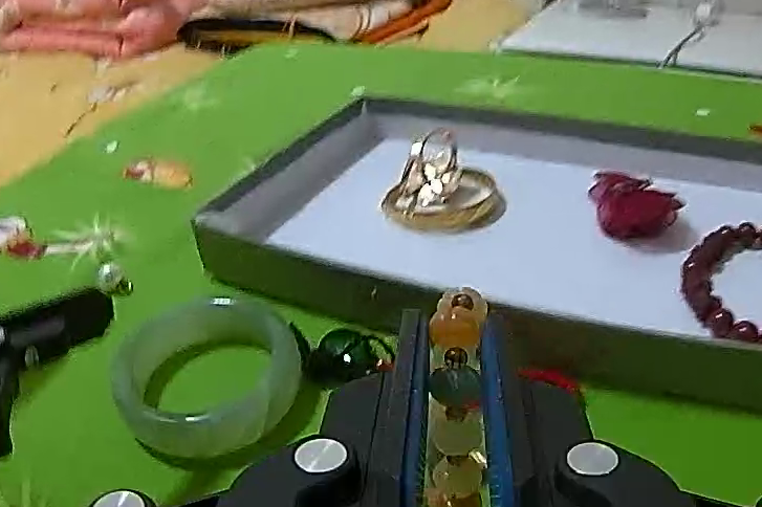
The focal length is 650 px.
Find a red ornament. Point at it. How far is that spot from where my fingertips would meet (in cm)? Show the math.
Where the fingertips would meet: pixel (455, 353), depth ≈ 12.9 cm
Red ornament: pixel (629, 207), depth ≈ 30.1 cm
Ahead = object depth - fingertip depth = 30.1 - 12.9 = 17.2 cm
Right of the fingertips ≈ 8.4 cm
Down from the fingertips ≈ -2.1 cm
Total distance = √(ahead² + right² + down²) = √(17.2² + 8.4² + (-2.1)²) = 19.3 cm
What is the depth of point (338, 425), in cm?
8.7
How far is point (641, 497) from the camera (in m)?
0.065
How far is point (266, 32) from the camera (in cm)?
118.5
